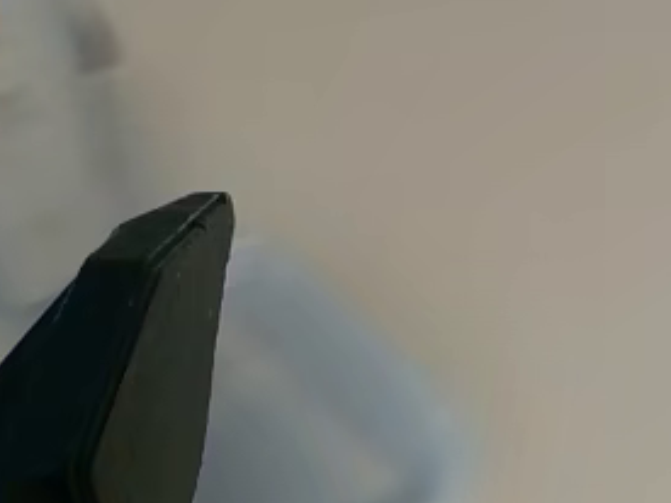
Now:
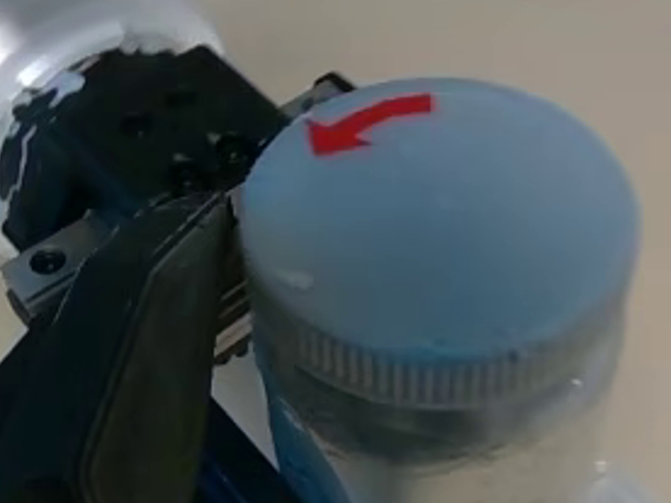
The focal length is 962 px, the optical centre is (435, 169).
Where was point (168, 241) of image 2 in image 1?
on the gripper
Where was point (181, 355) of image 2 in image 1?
on the gripper
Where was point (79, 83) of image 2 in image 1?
out of view
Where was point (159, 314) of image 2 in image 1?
on the gripper
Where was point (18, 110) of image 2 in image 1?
out of view
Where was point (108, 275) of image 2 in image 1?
on the gripper
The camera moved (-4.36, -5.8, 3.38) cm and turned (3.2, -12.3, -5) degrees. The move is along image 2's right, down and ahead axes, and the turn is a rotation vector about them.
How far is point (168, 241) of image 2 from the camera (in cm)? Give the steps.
Same point in image 1: it moves with the camera, so can't triangulate
Depth ≈ 10.7 cm
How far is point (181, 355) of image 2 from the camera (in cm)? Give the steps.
Same point in image 1: it moves with the camera, so can't triangulate
Depth ≈ 10.2 cm
